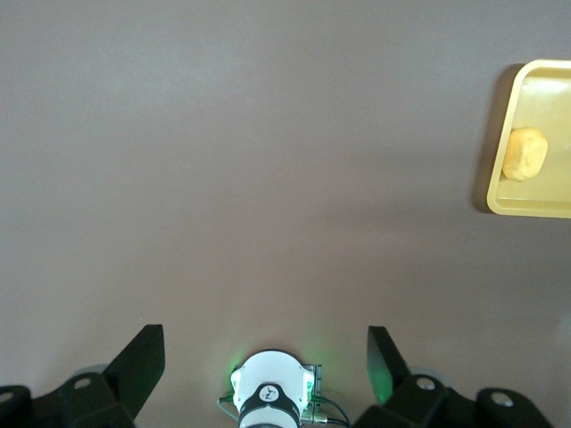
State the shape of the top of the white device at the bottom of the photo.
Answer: Its top is rounded, like a dome.
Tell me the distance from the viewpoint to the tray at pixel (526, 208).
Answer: 63.7cm.
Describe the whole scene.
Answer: A plain grey surface fills most of the view, with a yellow tray holding a pale yellow lump at the right edge. Along the bottom are two black gripper fingers and, between them, a white rounded device with cables and a green glow.
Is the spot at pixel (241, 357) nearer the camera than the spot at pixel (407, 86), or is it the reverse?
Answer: The spot at pixel (407, 86).
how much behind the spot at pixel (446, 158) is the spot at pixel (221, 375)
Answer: 16.5cm.
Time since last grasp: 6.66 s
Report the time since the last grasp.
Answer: 6.66 s
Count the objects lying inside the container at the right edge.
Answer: One
